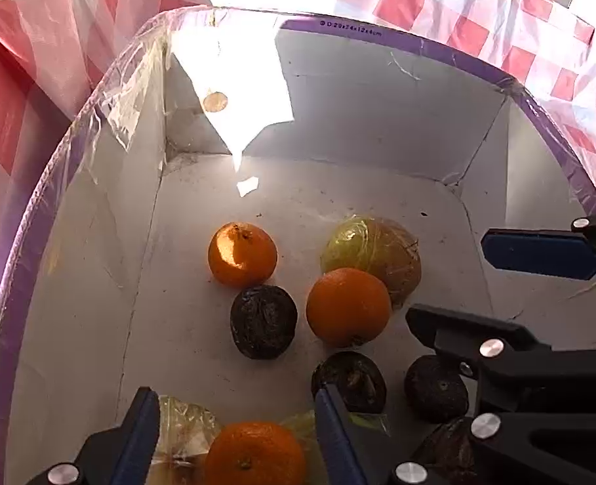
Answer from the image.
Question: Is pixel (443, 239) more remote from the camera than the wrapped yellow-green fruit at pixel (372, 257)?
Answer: yes

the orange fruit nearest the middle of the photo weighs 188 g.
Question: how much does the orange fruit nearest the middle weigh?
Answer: 188 g

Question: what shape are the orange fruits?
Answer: they're roundish, like slightly squashed balls.

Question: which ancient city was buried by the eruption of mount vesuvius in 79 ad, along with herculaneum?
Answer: pompeii

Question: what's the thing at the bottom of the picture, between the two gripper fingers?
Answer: it's an orange fruit that looks like a mandarin or orange.

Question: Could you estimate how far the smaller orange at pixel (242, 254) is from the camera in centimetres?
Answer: 22 cm

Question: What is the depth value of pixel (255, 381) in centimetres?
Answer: 21 cm

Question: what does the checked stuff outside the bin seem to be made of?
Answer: it looks like it's made of fabric or a similar thin sheet material.

